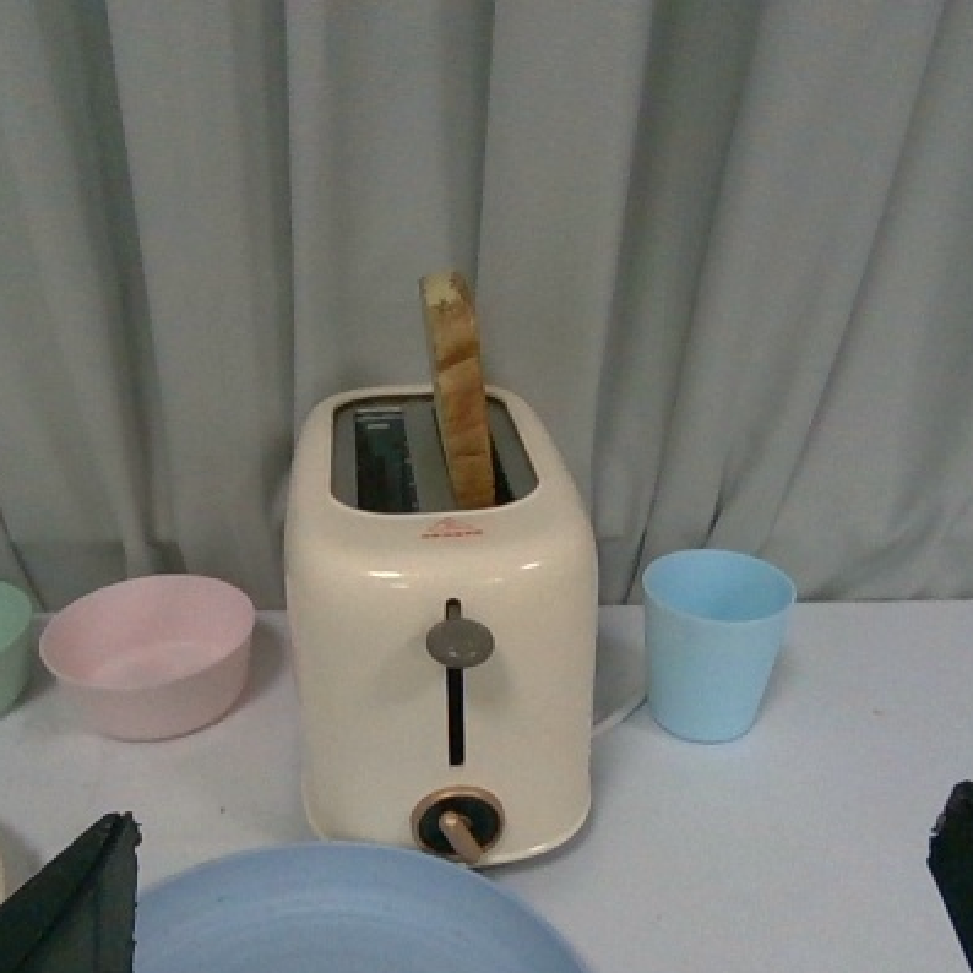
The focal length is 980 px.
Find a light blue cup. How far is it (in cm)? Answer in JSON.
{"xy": [714, 631], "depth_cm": 47.3}
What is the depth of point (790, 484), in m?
0.572
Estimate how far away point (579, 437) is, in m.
0.530
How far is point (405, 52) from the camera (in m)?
0.438
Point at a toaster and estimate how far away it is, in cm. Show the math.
Location: (442, 623)
Opposite edges: (290, 624), (594, 624)
Apparent size = 594 - 290 = 304 px
Physical size ≈ 12.0 cm
Distance = focal length · physical size / apparent size = 980 · 12.0 / 304 = 38.7 cm
